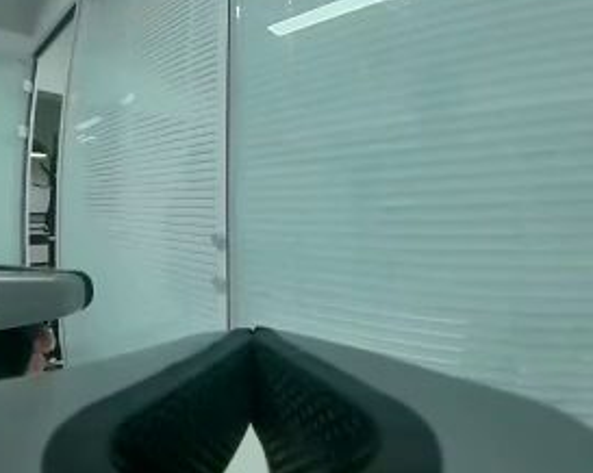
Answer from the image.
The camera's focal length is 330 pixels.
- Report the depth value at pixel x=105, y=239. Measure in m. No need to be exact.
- 0.98 m
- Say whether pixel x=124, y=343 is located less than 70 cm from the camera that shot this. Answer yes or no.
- no
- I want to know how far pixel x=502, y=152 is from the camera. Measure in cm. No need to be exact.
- 42 cm
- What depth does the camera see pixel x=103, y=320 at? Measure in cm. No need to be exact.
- 102 cm
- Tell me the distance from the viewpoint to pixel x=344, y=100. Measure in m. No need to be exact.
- 0.54 m
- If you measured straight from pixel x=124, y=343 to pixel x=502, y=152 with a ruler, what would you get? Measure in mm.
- 1080 mm
